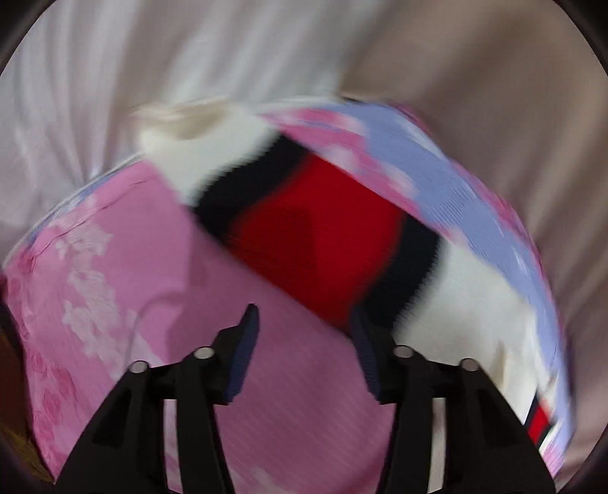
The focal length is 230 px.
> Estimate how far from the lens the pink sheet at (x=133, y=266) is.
approximately 14.0 cm
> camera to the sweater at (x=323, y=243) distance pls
approximately 17.3 cm
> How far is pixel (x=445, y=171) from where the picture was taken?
approximately 26.7 cm
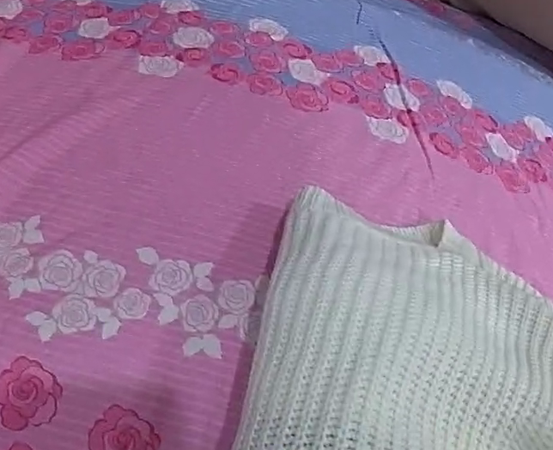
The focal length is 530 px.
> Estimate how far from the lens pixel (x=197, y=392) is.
approximately 26.0 cm
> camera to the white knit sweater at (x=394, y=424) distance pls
approximately 20.8 cm
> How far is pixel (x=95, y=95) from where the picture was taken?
approximately 38.2 cm
